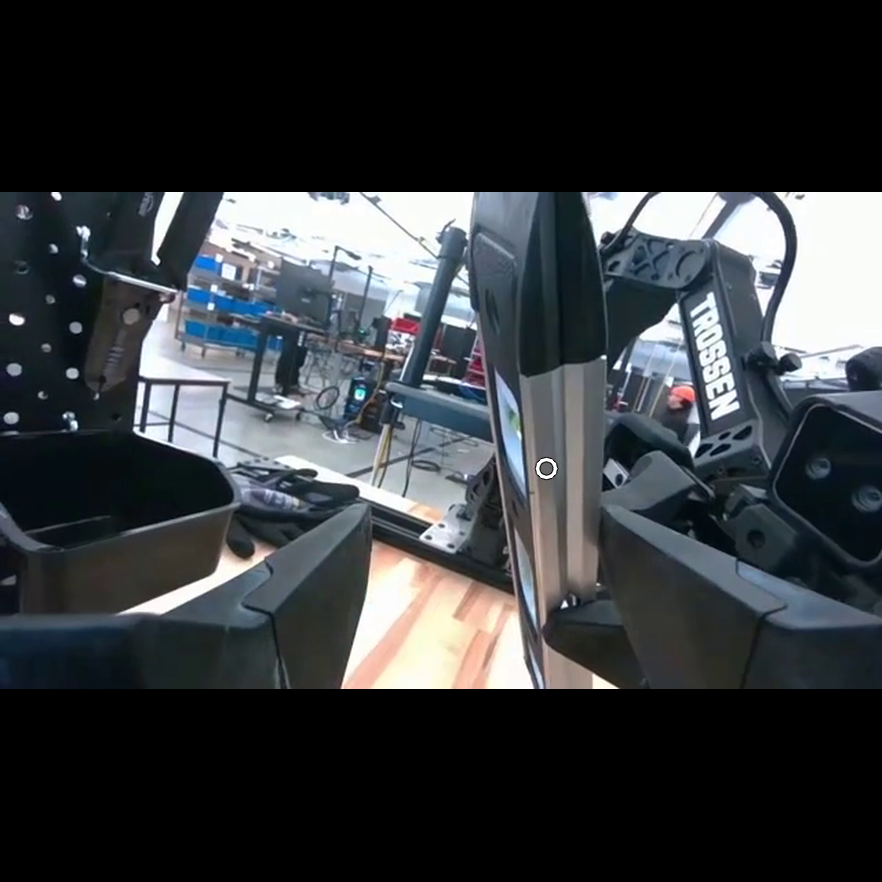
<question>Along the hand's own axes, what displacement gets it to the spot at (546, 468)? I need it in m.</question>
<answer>right 0.013 meters, up 0.015 meters and back 0.002 meters</answer>
